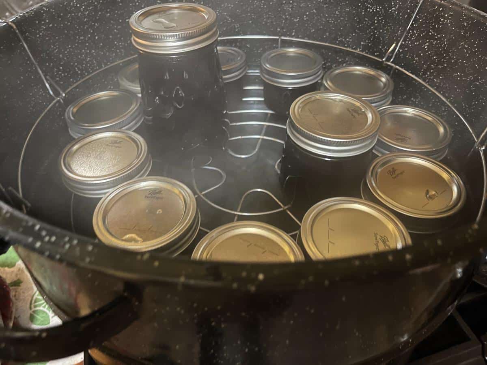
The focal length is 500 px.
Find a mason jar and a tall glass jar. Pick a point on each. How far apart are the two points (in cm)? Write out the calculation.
Mason jar: pixel (328, 144), depth ~ 36.5 cm
Tall glass jar: pixel (179, 78), depth ~ 36.8 cm
Difference in the image plane ~ 11.9 cm
Depth difference = 36.8 - 36.5 = 0.3 cm
Total distance = sqrt(difference in the image plane**2 + depth difference**2) = sqrt(11.9**2 + 0.3**2) = 11.9 cm
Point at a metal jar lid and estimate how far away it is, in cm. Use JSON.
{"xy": [248, 243], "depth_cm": 33.8}
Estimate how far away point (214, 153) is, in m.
0.43
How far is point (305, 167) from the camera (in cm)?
37.9
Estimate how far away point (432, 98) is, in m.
0.46
